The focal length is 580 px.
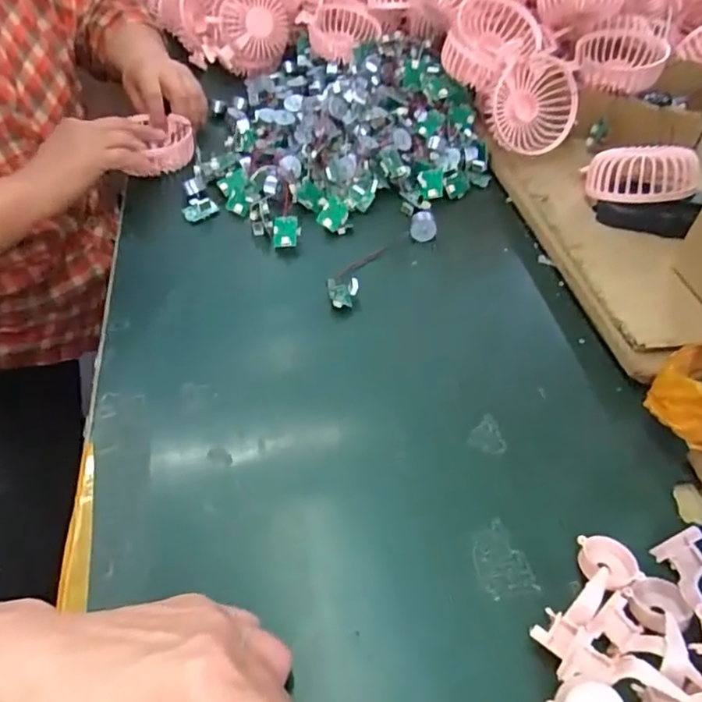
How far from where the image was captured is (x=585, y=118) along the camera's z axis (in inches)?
22.92

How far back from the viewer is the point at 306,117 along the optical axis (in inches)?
24.50

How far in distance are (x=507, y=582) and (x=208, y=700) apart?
174 mm

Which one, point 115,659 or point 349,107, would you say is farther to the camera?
point 349,107

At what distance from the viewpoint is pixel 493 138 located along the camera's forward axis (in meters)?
0.593

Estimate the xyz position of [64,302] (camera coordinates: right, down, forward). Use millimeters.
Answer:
(-360, -61, 732)

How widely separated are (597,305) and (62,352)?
64.9 cm

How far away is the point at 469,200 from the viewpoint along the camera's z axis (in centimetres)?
57.7

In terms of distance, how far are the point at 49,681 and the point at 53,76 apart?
73.0 centimetres

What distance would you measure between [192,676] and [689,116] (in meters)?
0.609

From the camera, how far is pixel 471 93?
0.617m

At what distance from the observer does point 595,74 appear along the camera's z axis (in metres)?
0.593

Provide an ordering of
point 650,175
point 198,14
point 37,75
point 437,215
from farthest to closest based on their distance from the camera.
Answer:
1. point 198,14
2. point 37,75
3. point 437,215
4. point 650,175

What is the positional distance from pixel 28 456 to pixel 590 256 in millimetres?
955

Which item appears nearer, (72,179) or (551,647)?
(551,647)

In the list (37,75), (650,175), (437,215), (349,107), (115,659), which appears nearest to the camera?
(115,659)

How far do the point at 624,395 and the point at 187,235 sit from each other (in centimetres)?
39.8

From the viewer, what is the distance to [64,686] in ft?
0.686

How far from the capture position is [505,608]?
1.021 ft

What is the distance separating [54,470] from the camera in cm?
101.0

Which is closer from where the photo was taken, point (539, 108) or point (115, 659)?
point (115, 659)

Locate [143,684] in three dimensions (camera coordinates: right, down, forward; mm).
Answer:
(-76, 122, 213)

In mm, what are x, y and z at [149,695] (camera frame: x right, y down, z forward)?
(-73, 125, 212)
